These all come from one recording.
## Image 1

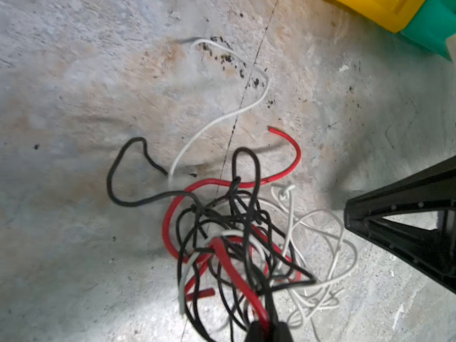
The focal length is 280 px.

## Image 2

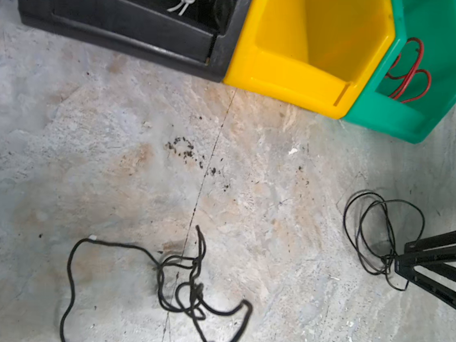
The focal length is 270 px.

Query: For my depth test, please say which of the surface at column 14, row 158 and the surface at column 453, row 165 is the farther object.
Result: the surface at column 453, row 165
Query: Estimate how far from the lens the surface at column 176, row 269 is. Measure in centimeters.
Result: 18.0 centimetres
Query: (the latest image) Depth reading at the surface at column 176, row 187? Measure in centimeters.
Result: 19.4 centimetres
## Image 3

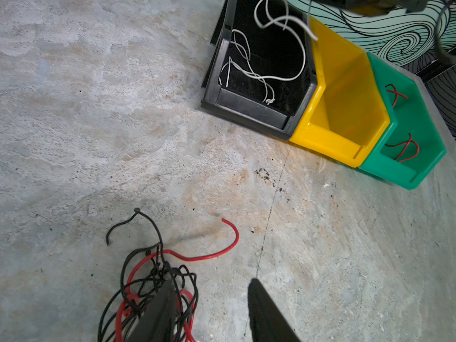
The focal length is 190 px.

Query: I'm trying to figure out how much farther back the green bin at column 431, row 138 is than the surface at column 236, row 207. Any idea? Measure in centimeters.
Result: 11.2 centimetres
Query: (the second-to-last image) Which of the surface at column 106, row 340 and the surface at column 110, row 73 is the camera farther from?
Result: the surface at column 110, row 73
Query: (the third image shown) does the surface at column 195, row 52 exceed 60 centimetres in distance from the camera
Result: no
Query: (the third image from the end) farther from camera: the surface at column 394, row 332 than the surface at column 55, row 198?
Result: yes
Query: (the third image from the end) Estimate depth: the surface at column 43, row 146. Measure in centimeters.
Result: 13.4 centimetres
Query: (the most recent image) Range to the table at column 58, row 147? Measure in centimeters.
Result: 16.4 centimetres
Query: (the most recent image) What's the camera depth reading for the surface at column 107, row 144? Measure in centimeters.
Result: 18.4 centimetres
